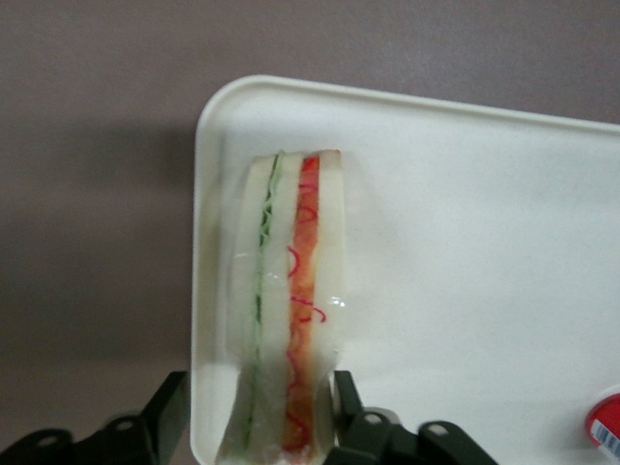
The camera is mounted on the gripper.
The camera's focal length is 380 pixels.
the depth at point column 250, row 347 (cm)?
14.2 centimetres

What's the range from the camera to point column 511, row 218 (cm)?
21.6 centimetres

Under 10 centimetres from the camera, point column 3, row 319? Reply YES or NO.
NO

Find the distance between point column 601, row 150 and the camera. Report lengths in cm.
20.7 centimetres

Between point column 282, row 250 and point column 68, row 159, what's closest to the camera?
Point column 282, row 250

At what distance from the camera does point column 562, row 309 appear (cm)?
23.3 centimetres

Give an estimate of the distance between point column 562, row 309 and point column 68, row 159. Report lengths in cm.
30.5 centimetres

